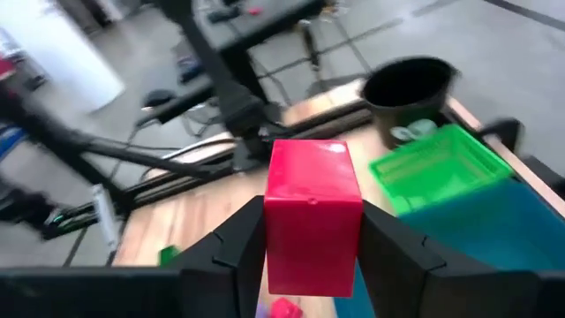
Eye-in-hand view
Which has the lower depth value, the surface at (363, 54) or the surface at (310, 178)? The surface at (310, 178) is nearer.
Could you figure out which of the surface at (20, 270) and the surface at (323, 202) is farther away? Looks like the surface at (323, 202).
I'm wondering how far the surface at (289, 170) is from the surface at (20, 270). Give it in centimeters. I'd say 8 cm.
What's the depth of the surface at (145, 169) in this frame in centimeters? About 81 cm.
